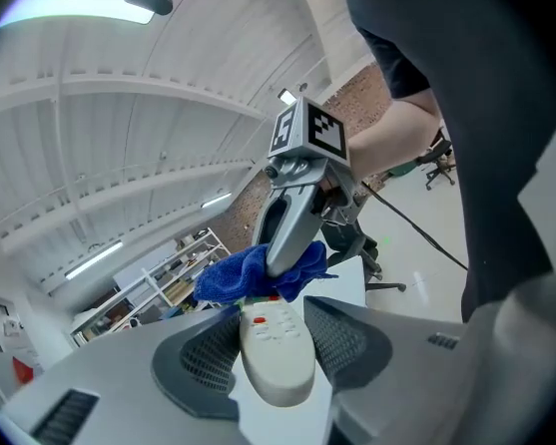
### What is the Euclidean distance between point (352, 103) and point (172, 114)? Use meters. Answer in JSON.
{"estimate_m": 3.59}

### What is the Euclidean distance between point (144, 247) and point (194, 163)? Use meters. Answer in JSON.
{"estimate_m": 2.35}

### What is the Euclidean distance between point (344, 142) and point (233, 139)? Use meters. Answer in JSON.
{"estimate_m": 3.36}

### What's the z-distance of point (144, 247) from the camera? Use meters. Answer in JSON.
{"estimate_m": 2.81}

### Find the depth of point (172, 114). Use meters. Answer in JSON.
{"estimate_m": 1.40}

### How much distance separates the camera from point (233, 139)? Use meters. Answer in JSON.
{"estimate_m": 2.88}

